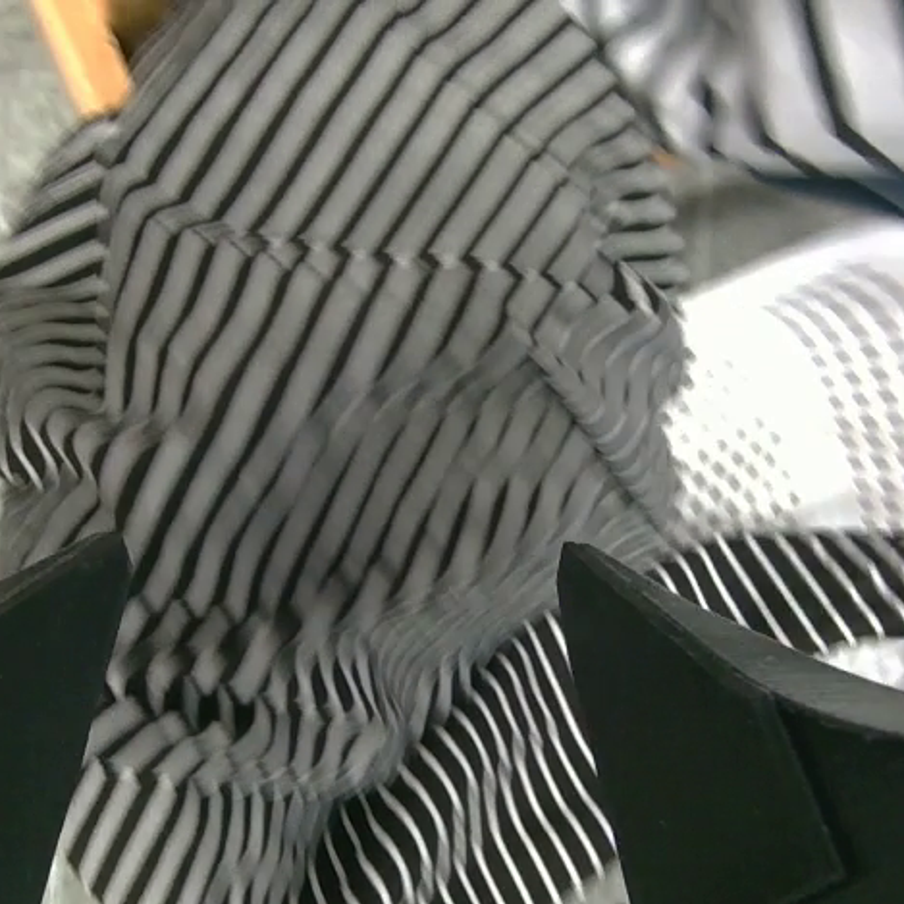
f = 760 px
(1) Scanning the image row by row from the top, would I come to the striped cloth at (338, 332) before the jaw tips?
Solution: yes
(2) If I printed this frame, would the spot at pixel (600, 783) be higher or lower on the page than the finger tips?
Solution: lower
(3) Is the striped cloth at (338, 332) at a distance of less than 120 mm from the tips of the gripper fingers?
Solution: yes
